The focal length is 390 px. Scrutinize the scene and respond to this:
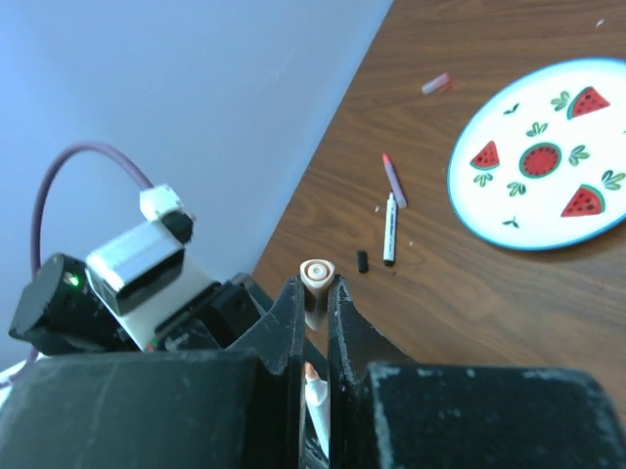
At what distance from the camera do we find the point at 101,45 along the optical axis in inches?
20.92

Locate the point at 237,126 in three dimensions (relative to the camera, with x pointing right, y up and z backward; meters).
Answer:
(-0.145, 0.198, -0.667)

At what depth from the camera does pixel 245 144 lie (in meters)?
0.686

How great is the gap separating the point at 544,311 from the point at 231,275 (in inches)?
22.25

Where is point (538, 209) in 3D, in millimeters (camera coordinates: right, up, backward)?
(215, 31, -376)

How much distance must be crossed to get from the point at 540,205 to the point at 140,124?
0.559 meters

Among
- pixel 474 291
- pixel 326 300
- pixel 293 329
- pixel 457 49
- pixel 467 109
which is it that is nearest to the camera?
pixel 293 329

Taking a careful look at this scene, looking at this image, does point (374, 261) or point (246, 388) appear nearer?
point (246, 388)

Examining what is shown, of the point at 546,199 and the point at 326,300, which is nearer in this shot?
the point at 326,300

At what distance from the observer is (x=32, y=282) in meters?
0.258

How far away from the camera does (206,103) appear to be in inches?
24.76

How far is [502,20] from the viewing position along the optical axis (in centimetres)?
49.8

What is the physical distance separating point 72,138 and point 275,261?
1.202 ft

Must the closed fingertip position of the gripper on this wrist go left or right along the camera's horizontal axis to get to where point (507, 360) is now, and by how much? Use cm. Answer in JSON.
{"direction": "right", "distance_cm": 17.7}

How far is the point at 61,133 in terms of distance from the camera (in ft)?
1.781

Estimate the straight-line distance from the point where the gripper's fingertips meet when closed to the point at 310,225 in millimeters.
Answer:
511

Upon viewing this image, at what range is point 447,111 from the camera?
51.6 cm

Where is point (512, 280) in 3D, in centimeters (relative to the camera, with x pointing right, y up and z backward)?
(19.1, -4.0, -38.2)

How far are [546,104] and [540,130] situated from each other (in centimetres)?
3.1

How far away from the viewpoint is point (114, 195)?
1.995 feet

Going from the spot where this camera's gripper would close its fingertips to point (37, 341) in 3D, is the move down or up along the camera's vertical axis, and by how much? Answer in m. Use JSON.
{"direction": "down", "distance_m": 0.047}

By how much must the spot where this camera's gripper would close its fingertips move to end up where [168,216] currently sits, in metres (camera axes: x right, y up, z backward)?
(-0.083, 0.031, -0.064)

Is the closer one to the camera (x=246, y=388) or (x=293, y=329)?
(x=246, y=388)

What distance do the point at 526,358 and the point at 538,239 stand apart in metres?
0.111

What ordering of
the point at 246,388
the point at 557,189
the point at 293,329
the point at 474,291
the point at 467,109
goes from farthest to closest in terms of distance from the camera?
the point at 467,109
the point at 474,291
the point at 557,189
the point at 293,329
the point at 246,388

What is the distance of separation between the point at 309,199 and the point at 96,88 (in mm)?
364

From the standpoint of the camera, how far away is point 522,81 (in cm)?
42.7
